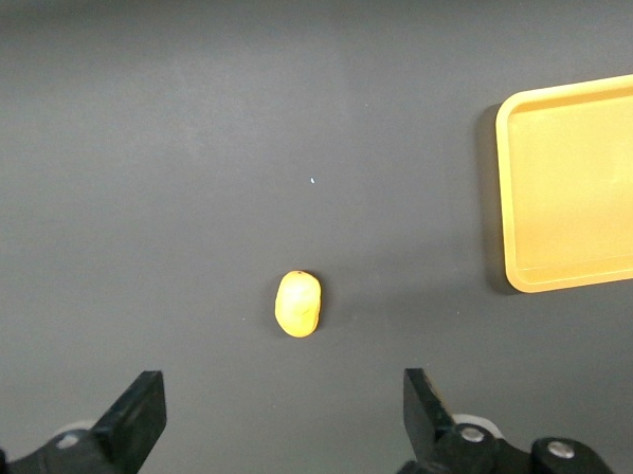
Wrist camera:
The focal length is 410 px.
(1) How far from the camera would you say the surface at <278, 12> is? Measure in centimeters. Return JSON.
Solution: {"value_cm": 52.7}
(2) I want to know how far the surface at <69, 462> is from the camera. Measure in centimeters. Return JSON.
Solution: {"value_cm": 9.4}
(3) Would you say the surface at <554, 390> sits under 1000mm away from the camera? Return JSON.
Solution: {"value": true}
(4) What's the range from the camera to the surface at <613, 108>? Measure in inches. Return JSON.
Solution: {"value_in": 21.5}
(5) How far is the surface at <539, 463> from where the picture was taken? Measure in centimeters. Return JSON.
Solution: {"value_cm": 9.5}
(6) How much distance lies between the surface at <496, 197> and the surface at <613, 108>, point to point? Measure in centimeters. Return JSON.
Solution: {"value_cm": 18.7}
